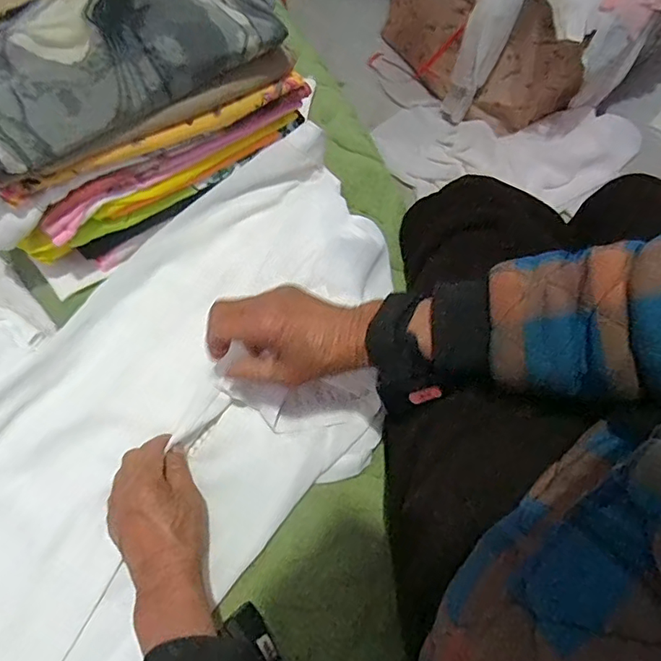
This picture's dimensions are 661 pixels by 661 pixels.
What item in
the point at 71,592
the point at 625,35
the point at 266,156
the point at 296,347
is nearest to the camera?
the point at 296,347

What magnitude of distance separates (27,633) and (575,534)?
433 mm

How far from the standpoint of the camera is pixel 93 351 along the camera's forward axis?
0.453m

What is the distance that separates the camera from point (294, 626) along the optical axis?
0.421 metres

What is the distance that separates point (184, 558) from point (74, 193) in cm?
30.2

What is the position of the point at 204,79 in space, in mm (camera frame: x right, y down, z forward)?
(-100, -200, 386)

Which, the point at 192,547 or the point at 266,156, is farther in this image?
the point at 266,156

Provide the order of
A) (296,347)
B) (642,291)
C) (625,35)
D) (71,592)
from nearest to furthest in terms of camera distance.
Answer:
(642,291) → (296,347) → (71,592) → (625,35)

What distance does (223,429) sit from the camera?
0.444 metres

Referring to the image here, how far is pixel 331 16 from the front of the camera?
1.174 m

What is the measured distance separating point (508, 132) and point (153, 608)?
40.38 inches

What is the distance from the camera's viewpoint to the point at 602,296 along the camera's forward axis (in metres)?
0.291

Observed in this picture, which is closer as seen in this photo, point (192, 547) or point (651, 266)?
point (651, 266)

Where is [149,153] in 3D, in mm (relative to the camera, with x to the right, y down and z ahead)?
(-155, -151, 414)

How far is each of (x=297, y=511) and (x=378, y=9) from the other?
119.8cm

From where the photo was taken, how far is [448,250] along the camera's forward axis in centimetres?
44.0

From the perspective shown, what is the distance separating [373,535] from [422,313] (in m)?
0.225

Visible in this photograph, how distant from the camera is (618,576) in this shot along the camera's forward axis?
167 mm

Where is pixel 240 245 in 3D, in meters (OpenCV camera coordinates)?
(-0.090, -0.085, 0.489)

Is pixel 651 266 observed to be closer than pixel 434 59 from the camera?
Yes

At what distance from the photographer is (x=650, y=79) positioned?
1.052 m

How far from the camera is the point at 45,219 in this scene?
0.415 meters

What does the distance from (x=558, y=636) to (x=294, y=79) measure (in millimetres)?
429
